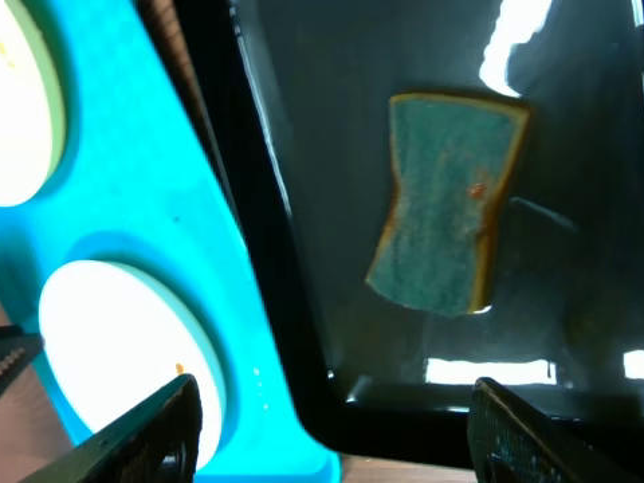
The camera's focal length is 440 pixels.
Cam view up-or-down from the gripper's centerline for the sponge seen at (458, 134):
Up.
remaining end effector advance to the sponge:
106 mm.
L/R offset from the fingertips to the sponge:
50 mm right.
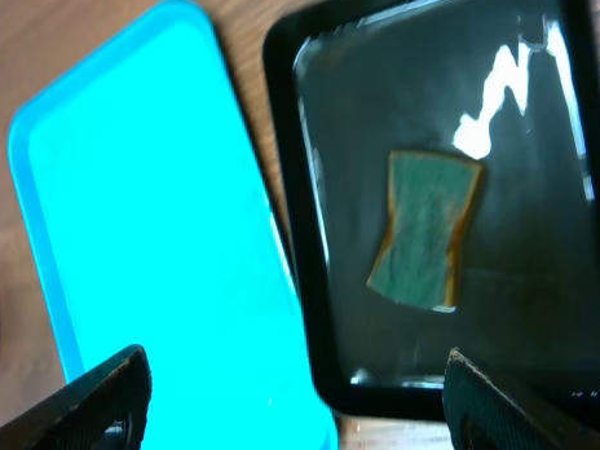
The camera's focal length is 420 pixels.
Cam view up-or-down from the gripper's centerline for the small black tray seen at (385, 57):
Up.
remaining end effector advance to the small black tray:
233 mm.
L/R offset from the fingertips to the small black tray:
60 mm right.
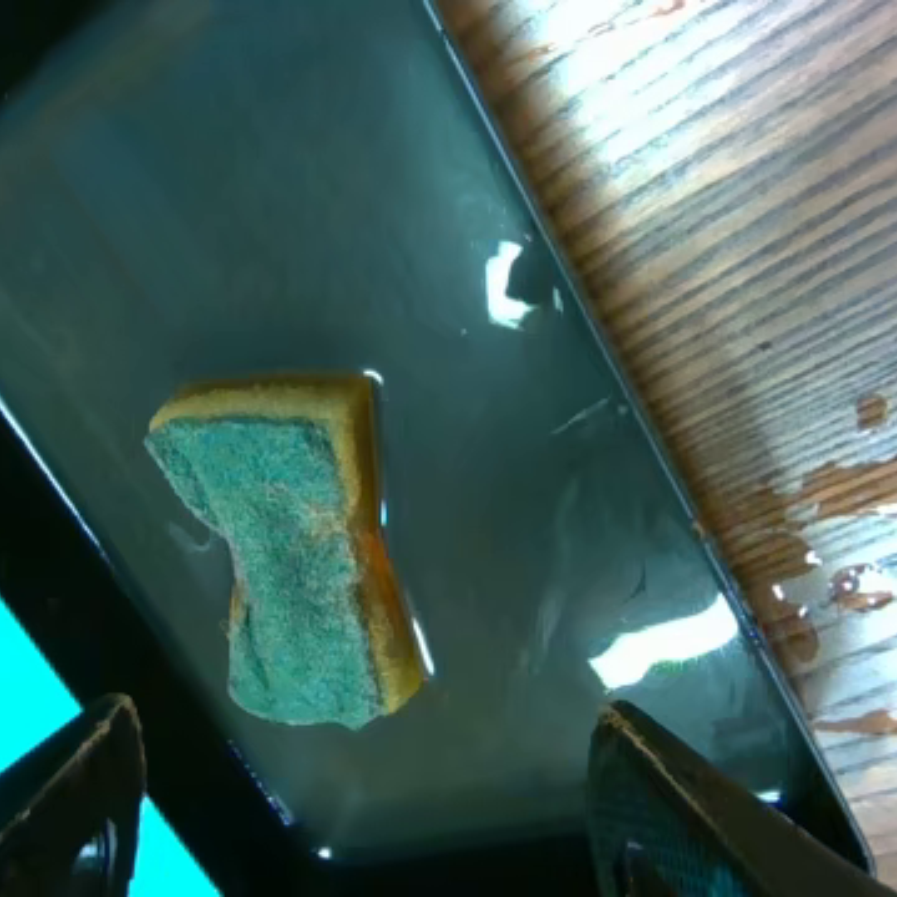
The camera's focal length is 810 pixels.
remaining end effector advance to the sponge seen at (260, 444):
107 mm.
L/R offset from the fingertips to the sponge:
25 mm left.
